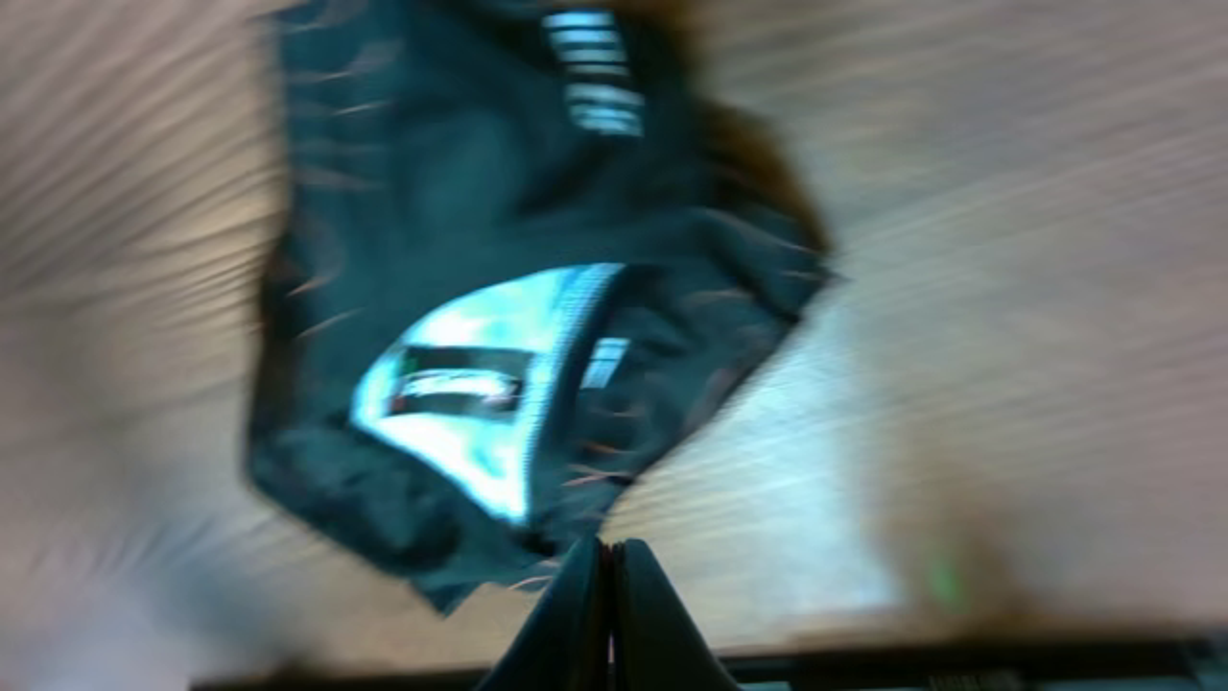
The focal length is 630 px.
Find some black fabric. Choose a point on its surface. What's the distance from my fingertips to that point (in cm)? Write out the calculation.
Where the fingertips would meet: pixel (607, 571), depth ≈ 9.5 cm
Black fabric: pixel (463, 192), depth ≈ 19.5 cm
Forward = object depth − fingertip depth = 19.5 − 9.5 = 10.0 cm
Right of the fingertips ≈ -4.5 cm
Down from the fingertips ≈ -8.2 cm
Distance = √(forward² + right² + down²) = √(10.0² + (-4.5)² + (-8.2)²) = 13.7 cm
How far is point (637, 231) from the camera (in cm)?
19.8
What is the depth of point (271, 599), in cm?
43.3
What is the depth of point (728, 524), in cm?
31.6
